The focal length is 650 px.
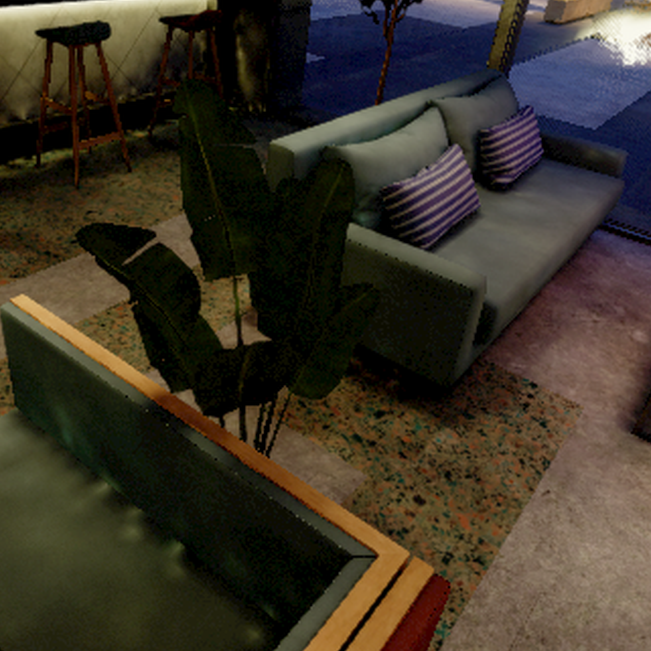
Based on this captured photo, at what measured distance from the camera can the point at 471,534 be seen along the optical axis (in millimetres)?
2289

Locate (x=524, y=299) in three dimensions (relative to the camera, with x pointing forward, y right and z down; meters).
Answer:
(2.95, 0.87, -0.13)

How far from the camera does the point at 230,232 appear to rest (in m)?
1.53

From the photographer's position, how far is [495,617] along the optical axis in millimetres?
2049

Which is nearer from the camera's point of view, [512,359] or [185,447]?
[185,447]

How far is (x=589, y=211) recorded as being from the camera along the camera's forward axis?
3.59 m

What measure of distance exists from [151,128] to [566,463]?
3853 mm

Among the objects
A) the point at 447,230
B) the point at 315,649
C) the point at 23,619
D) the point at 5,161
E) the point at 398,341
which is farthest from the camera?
the point at 5,161

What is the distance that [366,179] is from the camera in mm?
2832

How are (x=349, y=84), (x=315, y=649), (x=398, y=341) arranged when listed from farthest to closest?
(x=349, y=84) > (x=398, y=341) > (x=315, y=649)

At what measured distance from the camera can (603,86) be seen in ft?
33.2

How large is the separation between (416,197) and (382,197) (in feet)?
0.48

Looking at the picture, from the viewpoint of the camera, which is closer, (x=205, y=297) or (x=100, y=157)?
(x=205, y=297)

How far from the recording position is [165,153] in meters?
4.77

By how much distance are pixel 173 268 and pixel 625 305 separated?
3.08 m

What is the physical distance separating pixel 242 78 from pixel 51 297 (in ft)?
11.3

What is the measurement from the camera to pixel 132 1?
4.72 m

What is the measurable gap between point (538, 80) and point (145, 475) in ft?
33.1

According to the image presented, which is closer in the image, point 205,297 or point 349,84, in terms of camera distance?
point 205,297

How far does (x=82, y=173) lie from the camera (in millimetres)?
4288

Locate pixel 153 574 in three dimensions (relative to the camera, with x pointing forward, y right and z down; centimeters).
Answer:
(149, -40, 57)

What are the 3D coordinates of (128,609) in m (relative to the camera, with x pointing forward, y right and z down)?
(1.42, -0.43, 0.62)

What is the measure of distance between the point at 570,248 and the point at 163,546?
2642 millimetres
